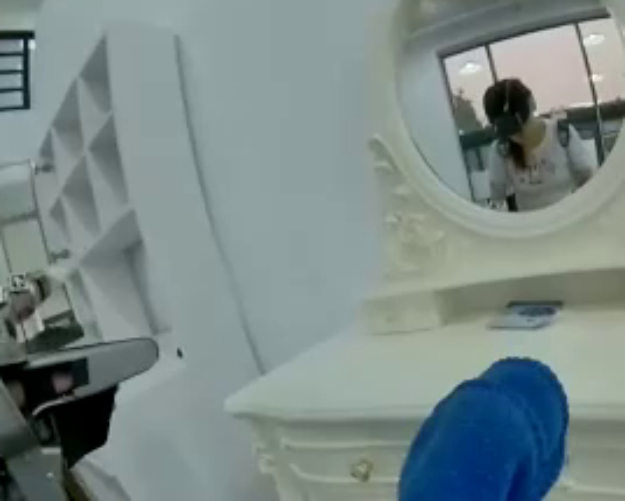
Question: How do the spot at <378, 313> and the spot at <514, 341> compare, which is closer to the camera? Return JSON.
Answer: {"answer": "spot at <514, 341>"}

Question: How far does the spot at <343, 143> lie from the point of view of this shot, in millimetres? Return JSON.
Answer: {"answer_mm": 880}

Question: Could you estimate how far the spot at <164, 450> is from the camera, in millimetres? Return JSON.
Answer: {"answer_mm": 951}

